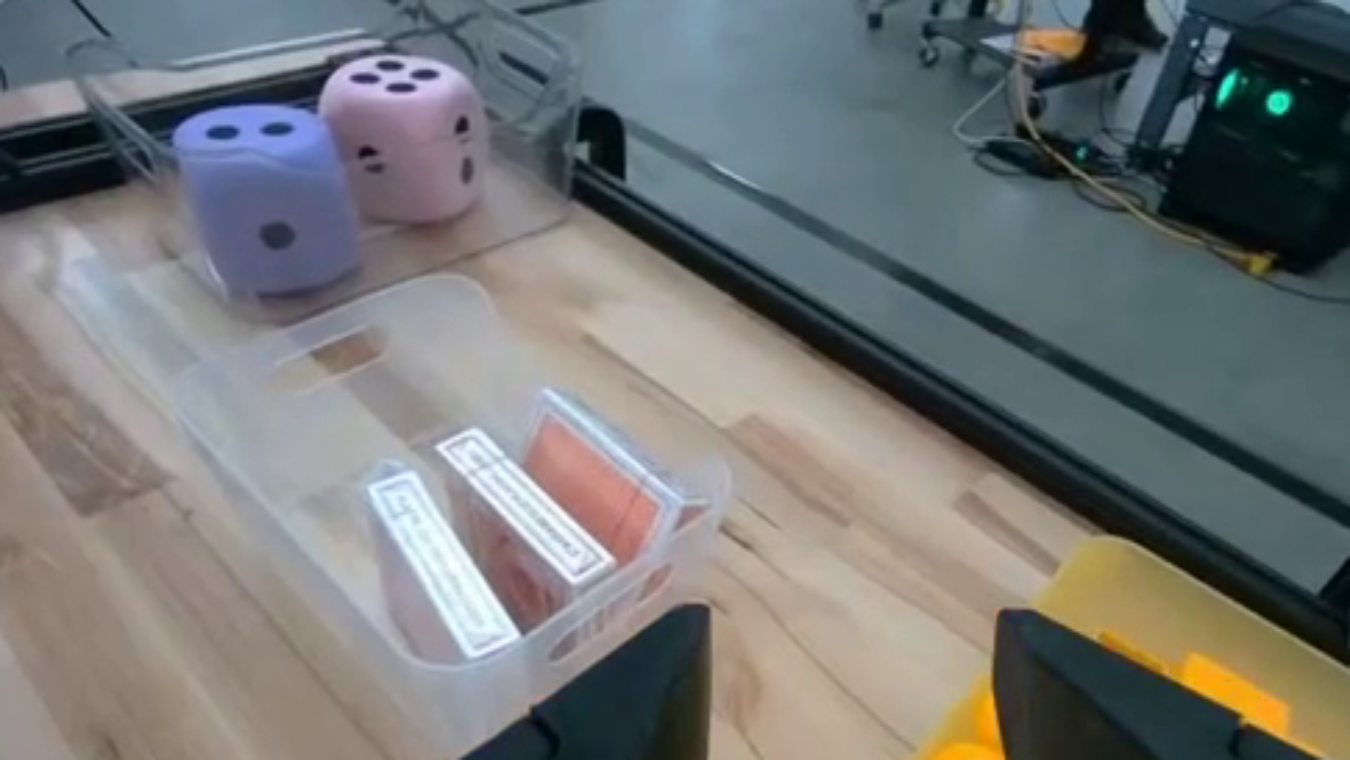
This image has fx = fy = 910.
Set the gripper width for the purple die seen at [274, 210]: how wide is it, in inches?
3.1 inches

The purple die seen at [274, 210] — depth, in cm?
49.2 centimetres

